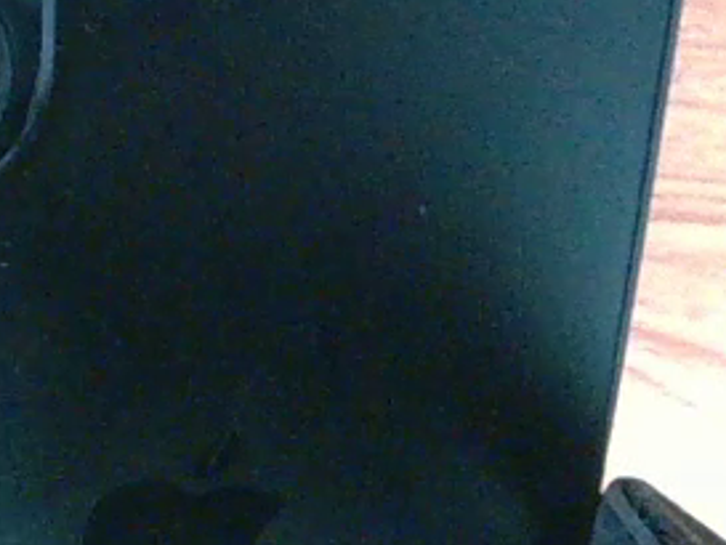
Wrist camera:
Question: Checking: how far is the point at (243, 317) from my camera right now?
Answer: 3.2 in

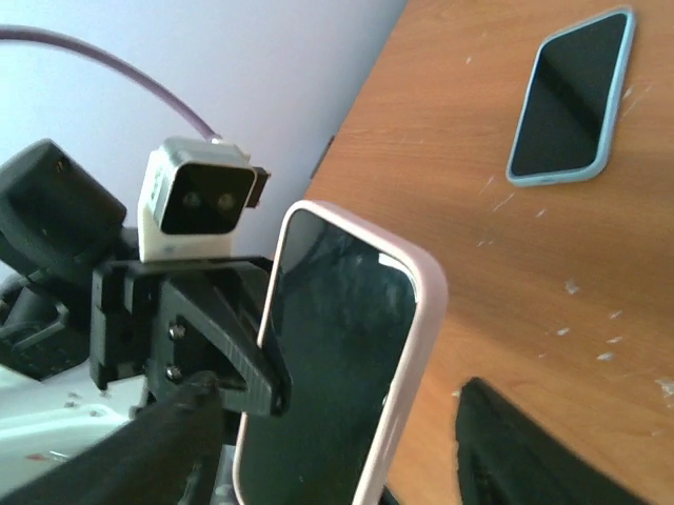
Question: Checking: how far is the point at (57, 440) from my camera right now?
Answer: 14.7 in

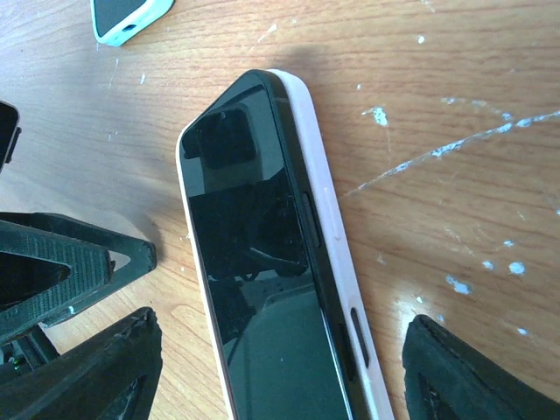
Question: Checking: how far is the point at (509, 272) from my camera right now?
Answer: 3.5 in

